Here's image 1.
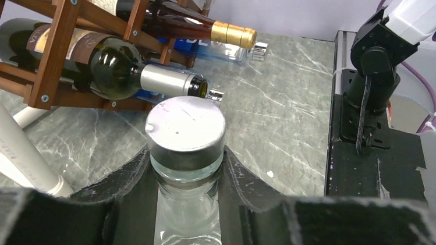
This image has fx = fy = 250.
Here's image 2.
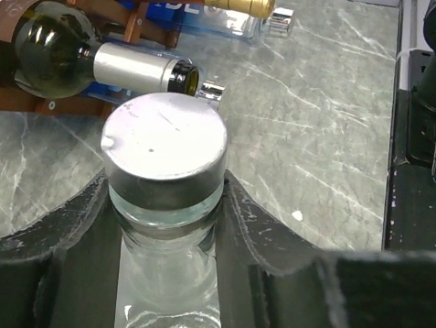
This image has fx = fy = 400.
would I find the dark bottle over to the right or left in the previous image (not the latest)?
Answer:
Left
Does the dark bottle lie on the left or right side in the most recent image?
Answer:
Left
